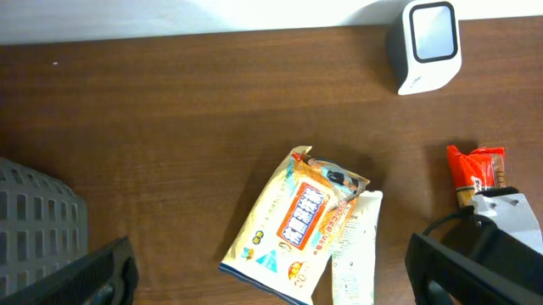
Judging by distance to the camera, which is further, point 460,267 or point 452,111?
point 452,111

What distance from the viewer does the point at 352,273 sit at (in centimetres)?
36.5

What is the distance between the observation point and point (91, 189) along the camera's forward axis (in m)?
0.407

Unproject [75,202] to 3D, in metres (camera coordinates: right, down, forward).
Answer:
(-0.270, 0.066, 0.372)

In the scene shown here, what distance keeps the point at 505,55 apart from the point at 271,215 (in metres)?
0.520

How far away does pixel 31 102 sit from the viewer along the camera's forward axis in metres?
0.433

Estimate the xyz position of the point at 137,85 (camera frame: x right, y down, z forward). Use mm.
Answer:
(-221, -111, 449)

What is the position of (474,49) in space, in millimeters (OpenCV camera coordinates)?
(371, -191, 501)

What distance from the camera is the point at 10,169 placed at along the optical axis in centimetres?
26.5

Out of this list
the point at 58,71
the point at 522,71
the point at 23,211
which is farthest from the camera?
the point at 522,71

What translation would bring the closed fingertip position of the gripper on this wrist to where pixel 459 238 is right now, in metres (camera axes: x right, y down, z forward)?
(0.173, 0.045, 0.157)

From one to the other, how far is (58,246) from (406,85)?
1.740 feet

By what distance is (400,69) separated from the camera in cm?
44.5

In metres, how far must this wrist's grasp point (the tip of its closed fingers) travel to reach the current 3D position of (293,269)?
0.297

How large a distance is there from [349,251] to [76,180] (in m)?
0.409

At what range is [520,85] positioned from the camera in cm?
48.9

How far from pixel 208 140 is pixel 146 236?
167 mm

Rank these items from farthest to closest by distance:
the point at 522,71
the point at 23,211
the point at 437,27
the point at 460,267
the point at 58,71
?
the point at 522,71, the point at 58,71, the point at 437,27, the point at 23,211, the point at 460,267

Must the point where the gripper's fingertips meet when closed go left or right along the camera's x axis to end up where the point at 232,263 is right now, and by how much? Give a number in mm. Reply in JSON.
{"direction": "left", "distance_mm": 54}

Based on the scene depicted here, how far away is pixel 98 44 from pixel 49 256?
0.343 m

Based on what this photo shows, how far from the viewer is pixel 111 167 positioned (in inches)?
16.37

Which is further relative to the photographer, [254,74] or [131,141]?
[254,74]

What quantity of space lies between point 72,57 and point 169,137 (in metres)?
0.220

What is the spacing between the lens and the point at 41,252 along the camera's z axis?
290 mm

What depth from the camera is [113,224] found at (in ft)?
1.302

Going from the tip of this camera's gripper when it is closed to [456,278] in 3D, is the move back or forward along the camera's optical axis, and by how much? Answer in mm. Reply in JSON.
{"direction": "back", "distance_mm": 25}
